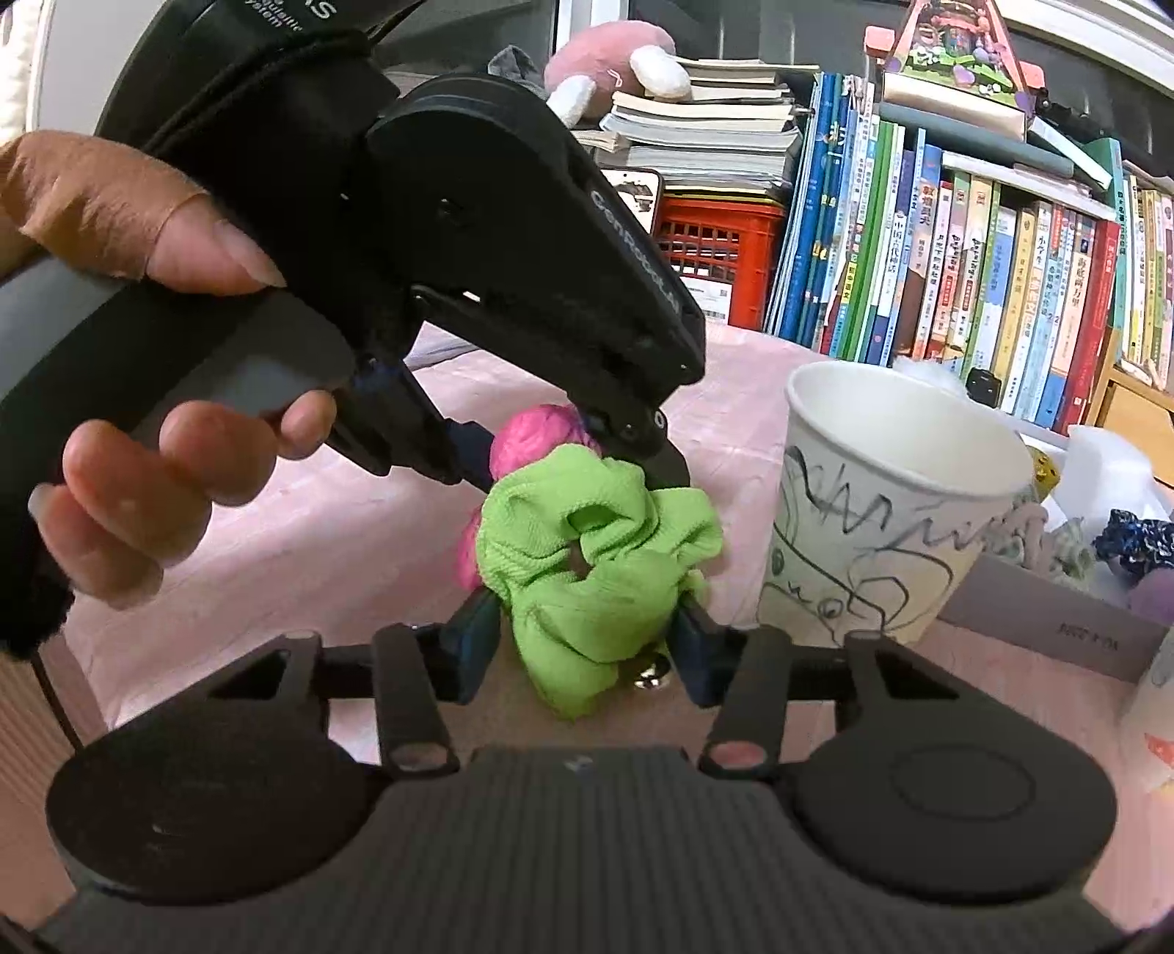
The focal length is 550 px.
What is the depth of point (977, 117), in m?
0.350
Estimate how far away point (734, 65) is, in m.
0.433
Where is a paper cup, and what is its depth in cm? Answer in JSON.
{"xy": [881, 529], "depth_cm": 11.4}
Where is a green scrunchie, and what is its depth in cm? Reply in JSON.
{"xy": [595, 558], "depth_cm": 13.4}
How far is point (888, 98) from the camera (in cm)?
39.3
